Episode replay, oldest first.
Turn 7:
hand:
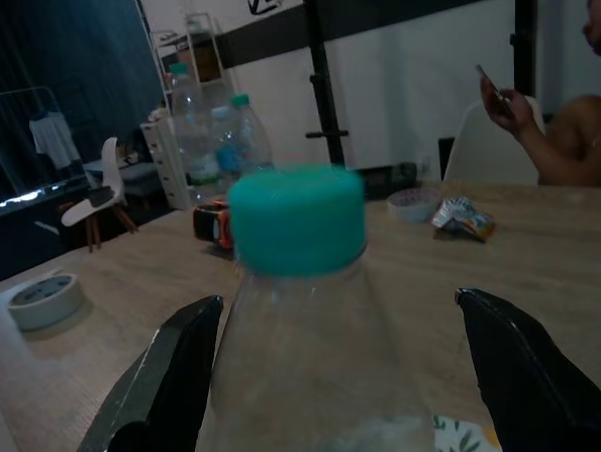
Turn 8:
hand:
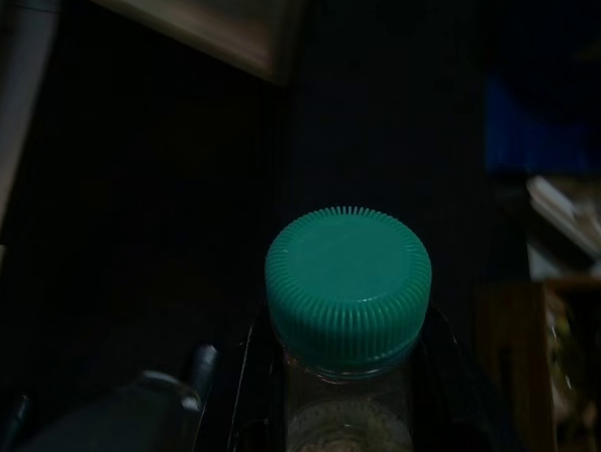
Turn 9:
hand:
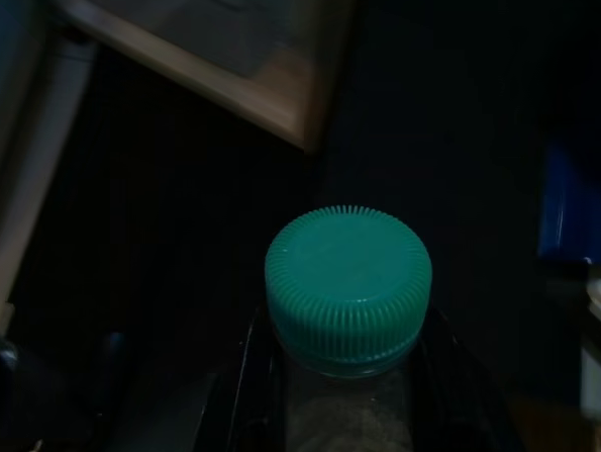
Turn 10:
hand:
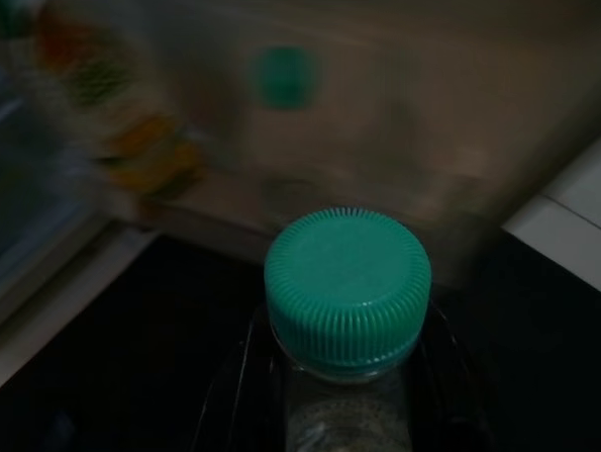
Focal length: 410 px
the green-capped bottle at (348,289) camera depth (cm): 6.7
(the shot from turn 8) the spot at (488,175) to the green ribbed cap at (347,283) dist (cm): 70.0
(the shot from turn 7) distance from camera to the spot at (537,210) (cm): 46.5
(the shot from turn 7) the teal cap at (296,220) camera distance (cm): 7.2
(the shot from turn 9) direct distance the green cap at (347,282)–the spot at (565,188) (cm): 62.5
